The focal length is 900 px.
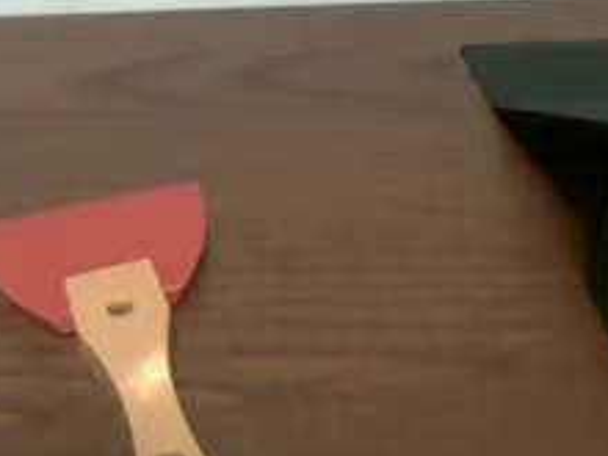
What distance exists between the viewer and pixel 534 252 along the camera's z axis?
0.392 metres

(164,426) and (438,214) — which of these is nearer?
(164,426)

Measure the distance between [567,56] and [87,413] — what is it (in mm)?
357

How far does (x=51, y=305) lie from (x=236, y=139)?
0.493 feet

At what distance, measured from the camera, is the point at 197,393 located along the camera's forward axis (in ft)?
1.095

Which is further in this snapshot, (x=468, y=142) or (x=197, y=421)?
(x=468, y=142)

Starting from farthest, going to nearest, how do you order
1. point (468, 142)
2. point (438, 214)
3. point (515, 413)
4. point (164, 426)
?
1. point (468, 142)
2. point (438, 214)
3. point (515, 413)
4. point (164, 426)

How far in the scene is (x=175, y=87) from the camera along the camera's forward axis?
51.1cm

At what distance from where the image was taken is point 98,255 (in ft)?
1.235

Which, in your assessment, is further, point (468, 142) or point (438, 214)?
point (468, 142)

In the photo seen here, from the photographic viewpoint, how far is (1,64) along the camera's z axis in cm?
53.3

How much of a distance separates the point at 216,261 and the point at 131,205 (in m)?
0.047

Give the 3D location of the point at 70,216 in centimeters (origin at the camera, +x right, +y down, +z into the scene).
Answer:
(-9.9, -0.6, 39.7)

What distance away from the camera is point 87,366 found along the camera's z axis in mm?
345

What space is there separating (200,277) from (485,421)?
0.438ft

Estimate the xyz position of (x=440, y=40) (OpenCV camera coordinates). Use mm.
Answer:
(87, -119, 557)

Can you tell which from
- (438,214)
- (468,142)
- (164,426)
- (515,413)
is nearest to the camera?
(164,426)

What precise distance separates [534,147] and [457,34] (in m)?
0.137

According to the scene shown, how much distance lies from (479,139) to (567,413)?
18.3cm

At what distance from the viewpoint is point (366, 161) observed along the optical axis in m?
0.450

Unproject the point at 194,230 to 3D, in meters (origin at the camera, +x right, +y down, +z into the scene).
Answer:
(-0.045, 0.000, 0.391)

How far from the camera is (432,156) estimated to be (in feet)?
1.487

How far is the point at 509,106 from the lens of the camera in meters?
0.475
